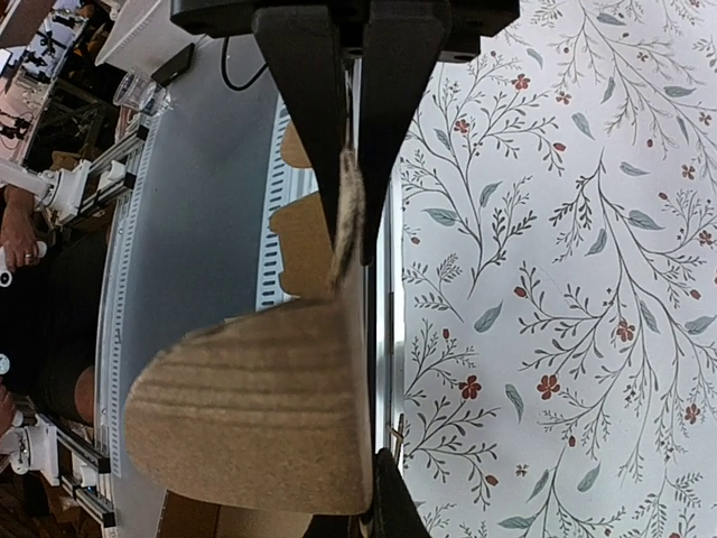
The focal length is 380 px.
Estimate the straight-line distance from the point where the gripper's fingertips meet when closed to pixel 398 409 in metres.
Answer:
0.233

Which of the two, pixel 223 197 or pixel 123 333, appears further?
pixel 123 333

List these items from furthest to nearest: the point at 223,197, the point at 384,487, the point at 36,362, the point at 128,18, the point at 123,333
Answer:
1. the point at 128,18
2. the point at 36,362
3. the point at 123,333
4. the point at 223,197
5. the point at 384,487

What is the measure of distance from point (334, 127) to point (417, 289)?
24.9cm

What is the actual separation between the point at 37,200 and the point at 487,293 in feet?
3.324

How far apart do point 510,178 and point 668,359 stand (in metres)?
0.200

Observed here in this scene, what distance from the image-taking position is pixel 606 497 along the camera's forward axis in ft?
0.697

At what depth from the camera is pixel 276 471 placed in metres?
0.065

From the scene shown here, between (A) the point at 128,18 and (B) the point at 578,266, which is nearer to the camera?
(B) the point at 578,266

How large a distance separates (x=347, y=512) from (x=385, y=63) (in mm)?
101

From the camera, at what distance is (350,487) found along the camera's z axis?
0.065 meters

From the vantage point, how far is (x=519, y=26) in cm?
33.3

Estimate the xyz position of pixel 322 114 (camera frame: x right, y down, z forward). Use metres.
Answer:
(-0.010, -0.039, 0.092)

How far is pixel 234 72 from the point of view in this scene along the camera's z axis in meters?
0.561

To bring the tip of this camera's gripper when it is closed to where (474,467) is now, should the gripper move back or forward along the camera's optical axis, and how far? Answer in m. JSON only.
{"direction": "forward", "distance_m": 0.176}

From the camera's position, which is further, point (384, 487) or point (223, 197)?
point (223, 197)

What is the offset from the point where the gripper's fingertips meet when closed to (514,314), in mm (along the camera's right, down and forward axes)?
(121, -15, 191)

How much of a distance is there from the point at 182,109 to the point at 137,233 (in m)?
0.246

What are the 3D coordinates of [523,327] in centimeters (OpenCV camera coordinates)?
(12.8, 4.8, 27.9)

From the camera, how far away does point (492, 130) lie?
1.070 feet

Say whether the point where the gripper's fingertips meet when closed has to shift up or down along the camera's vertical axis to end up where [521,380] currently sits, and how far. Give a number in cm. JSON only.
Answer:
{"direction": "down", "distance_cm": 3.5}

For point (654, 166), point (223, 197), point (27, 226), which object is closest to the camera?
point (654, 166)

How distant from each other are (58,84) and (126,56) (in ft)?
8.600

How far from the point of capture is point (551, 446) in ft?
0.804

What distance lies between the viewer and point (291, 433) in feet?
0.206

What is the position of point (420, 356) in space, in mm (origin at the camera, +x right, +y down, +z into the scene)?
(51, 76, 314)

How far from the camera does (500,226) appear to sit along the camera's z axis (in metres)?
0.305
